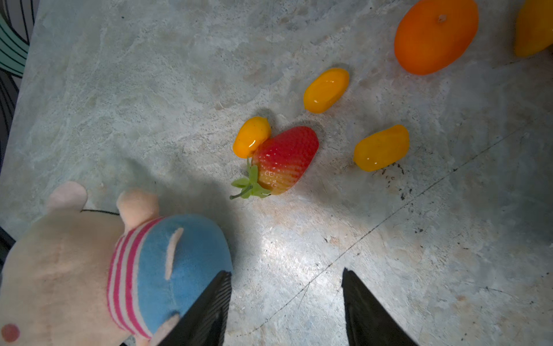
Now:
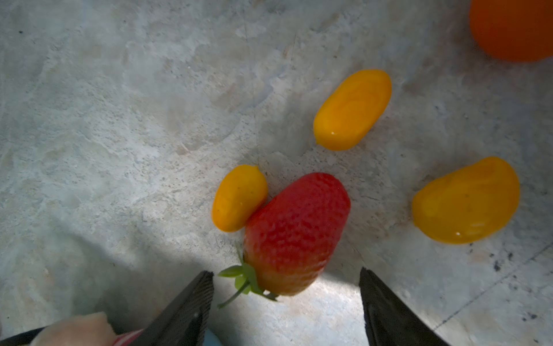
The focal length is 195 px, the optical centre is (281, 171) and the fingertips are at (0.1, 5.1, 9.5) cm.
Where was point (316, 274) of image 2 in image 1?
[293, 184]
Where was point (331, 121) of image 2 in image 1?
[312, 95]
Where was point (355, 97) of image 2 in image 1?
[326, 81]
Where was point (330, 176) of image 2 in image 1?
[309, 128]
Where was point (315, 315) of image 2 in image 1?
[289, 225]
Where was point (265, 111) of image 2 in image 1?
[276, 88]
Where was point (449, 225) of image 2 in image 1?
[372, 159]
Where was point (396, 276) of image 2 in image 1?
[343, 200]
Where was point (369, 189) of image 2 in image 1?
[333, 142]
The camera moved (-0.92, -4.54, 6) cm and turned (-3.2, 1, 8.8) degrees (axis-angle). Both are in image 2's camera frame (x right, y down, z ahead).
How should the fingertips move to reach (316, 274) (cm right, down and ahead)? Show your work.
Match in image 1: (293, 184)
Lens distortion: small
Corrected for the turn = (293, 184) rotated by (3.2, -1, -8.8) degrees = (291, 171)
Parallax in y = 171 − 274 = -103 px
Pixels from centre = 171 − 171 = 0 px
Depth = (focal length × move down − pixels from centre × move ahead) ÷ parallax = (195 × (-4.54) − 0 × 6) ÷ (-103) = (-885.3 − 0) ÷ (-103) = -885.3 ÷ (-103) = 8.6 cm
Right of the camera ≈ 1.6 cm
Down from the camera ≈ 4.3 cm
Offset = (right, down, depth) − fingertips = (1.6, 4.3, 8.6) − (0.1, 5.1, 9.5) = (1.5, -0.8, -0.9) cm
Would the fingertips close on that exact spot? maybe
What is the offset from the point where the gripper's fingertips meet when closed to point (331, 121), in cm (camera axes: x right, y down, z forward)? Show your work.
Match in image 1: (312, 95)
Lens distortion: small, but non-square pixels can throw off triangulation
Estimated depth ≈ 8.3 cm
Right of the camera = (x − centre x) × depth ÷ focal length = (331 − 281) × 8.3 ÷ 195 = 2.1 cm
Down from the camera = (y − centre y) × depth ÷ focal length = (121 − 171) × 8.3 ÷ 195 = -2.1 cm
Offset = (right, down, depth) − fingertips = (2.1, -2.1, 8.3) − (0.1, 5.1, 9.5) = (2.0, -7.2, -1.2) cm
Would the fingertips close on that exact spot? no
